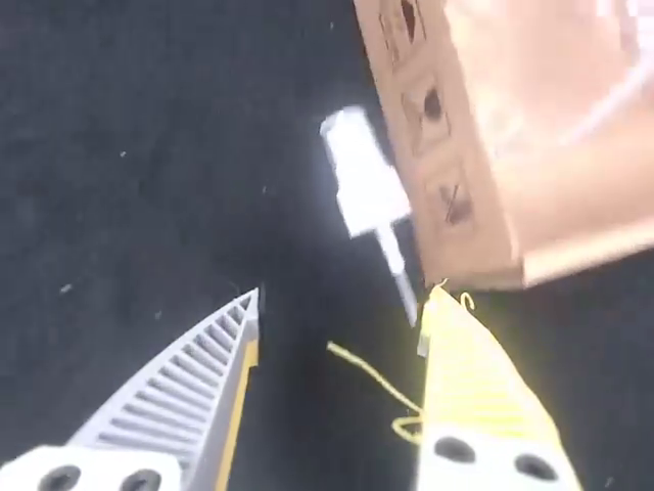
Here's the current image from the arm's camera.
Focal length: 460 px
depth of the point at [96, 105] relative to the point at [498, 364], how much more
(Unit: millimeters) Answer: 73
Please give distance of the point at [498, 364] from the point at [96, 105]. (Unit: millimeters) Answer: 157
How much distance lies between the point at [84, 141] and the point at [251, 440], point to point? (Unit: millimeters) Answer: 120
Estimate the camera's range to the point at [84, 141]. (Unit: millimeters) Answer: 166
What distance separates the point at [117, 144] from the point at [227, 187]? (Unit: millimeters) Answer: 42
Depth of the point at [227, 187] from the viewer? (Unit: millimeters) Answer: 176
